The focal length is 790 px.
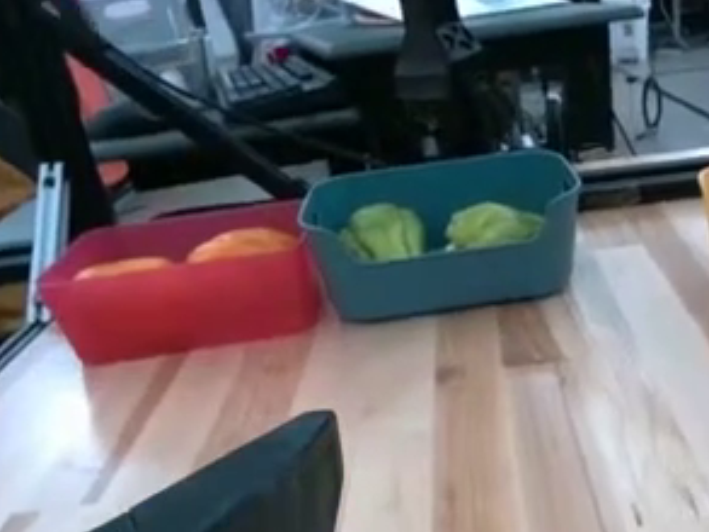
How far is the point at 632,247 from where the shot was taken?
63.3cm

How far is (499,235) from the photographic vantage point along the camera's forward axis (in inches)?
22.96

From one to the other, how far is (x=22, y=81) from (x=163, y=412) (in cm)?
36.8

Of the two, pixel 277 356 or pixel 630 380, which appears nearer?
pixel 630 380

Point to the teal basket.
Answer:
(444, 235)

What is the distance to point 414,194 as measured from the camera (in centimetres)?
66.8

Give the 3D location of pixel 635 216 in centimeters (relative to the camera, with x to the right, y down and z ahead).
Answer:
(25.9, -4.7, 70.3)

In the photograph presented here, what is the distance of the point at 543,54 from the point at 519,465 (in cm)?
84.7

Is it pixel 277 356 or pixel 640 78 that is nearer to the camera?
pixel 277 356

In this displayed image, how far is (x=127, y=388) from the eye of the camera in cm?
56.2

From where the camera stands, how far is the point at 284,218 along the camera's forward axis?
681mm

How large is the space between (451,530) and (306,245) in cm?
27.3

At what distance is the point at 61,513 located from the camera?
0.435m

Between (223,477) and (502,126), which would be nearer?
(223,477)

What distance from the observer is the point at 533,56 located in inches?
43.79

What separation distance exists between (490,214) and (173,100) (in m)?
0.313

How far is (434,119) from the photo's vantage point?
730 millimetres

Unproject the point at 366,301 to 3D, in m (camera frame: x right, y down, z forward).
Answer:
(0.011, 0.026, 0.574)

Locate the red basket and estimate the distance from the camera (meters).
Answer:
[182, 274], 0.572 meters
